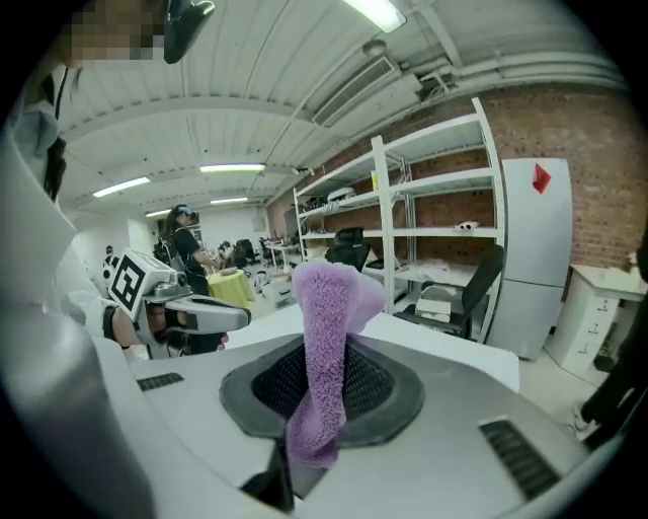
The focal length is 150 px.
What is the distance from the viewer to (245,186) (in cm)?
434.3

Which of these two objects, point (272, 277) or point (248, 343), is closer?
point (248, 343)

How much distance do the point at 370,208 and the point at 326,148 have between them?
1711mm

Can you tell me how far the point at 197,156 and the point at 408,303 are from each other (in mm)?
4261

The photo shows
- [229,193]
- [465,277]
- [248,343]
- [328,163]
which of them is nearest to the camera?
[248,343]

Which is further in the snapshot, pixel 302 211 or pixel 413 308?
pixel 302 211

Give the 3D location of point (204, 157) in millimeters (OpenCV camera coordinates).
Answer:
(-2385, -1967, 2206)

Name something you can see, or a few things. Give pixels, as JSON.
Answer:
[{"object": "white cabinet", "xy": [532, 252]}, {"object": "cloth", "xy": [330, 354]}]

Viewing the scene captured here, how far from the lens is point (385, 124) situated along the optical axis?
1632 millimetres

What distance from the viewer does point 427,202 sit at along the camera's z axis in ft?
5.195

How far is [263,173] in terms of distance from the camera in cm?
335.6

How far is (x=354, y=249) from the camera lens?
53.57 inches

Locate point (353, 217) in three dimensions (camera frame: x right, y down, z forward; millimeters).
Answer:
(513, -711, 2633)

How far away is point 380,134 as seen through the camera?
5.978ft

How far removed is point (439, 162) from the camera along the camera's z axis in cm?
133.9

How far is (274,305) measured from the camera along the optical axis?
7.817ft

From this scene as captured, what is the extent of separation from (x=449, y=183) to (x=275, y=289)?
2518mm

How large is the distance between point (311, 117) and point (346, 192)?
127.1 cm
